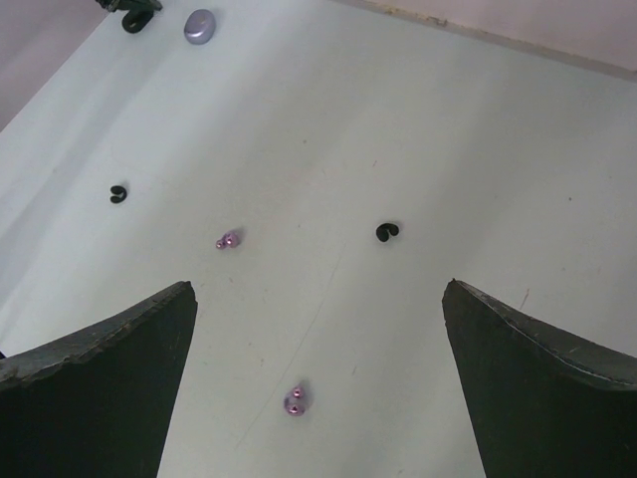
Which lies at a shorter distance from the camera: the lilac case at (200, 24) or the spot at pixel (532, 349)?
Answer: the spot at pixel (532, 349)
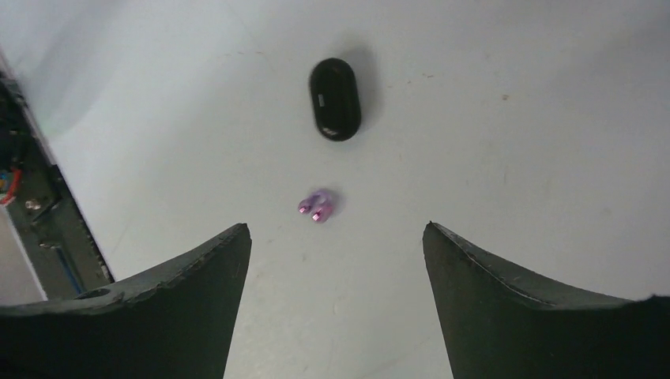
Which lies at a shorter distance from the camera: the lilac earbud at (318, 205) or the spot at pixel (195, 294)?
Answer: the spot at pixel (195, 294)
